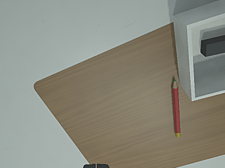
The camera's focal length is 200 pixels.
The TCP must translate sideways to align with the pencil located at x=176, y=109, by 15 centimetres to the right.
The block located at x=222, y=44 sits 27 centimetres from the gripper's fingertips.
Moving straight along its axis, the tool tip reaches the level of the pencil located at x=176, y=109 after 21 centimetres.
